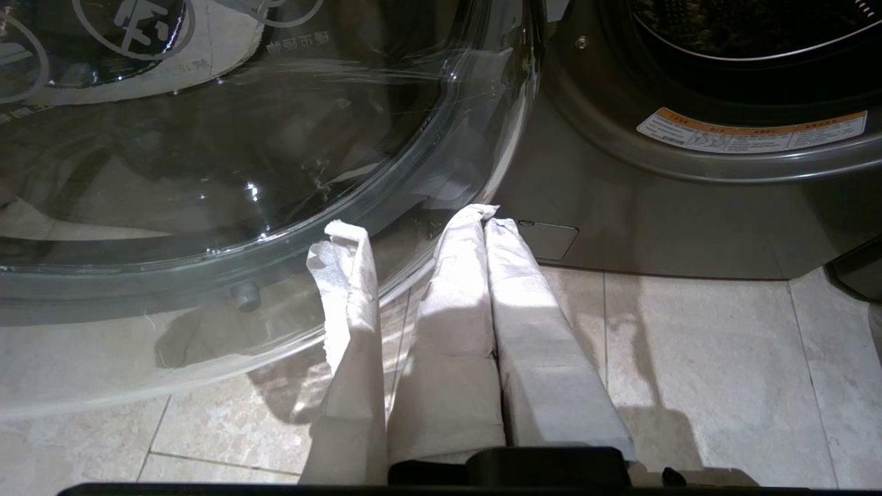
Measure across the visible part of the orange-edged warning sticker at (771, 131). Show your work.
Real size ≈ 24.4 cm
Endpoints: (637, 130), (860, 133)
Size in pixels = √((860 - 637)² + (133 - 130)²) = 223 px
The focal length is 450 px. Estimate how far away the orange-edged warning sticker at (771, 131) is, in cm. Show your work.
Depth = focal length × real size / size in pixels = 450 × 24.4 / 223 = 49.2 cm
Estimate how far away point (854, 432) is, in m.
0.676
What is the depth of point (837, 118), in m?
0.479
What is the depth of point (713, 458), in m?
0.660
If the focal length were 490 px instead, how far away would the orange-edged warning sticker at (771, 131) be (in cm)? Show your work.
Depth = focal length × real size / size in pixels = 490 × 24.4 / 223 = 53.6 cm
